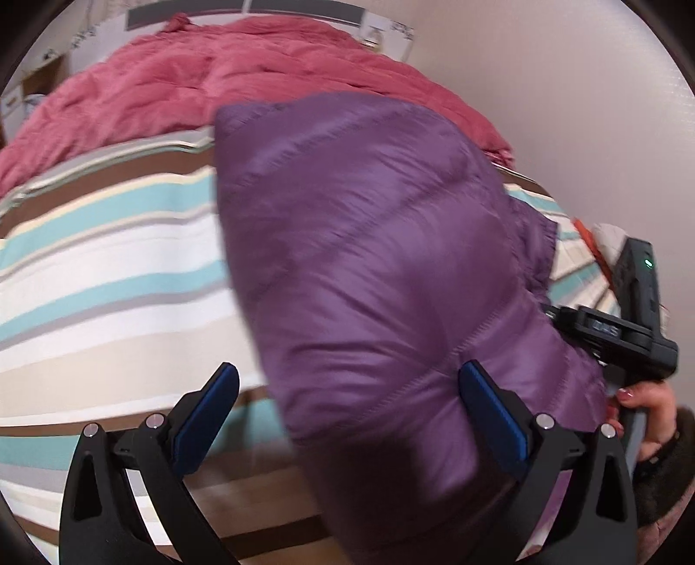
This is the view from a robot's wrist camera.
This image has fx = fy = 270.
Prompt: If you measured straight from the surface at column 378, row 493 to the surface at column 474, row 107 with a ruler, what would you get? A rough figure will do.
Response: Approx. 197 centimetres

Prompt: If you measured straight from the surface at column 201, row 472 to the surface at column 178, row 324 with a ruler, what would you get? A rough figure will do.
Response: Approx. 9 centimetres

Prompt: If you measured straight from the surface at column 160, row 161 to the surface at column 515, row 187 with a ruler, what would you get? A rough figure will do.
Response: Approx. 69 centimetres

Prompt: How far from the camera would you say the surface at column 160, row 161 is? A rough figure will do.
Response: Approx. 20 centimetres

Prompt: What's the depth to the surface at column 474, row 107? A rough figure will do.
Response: Approx. 132 centimetres

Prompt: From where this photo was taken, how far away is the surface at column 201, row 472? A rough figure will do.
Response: Approx. 10 centimetres

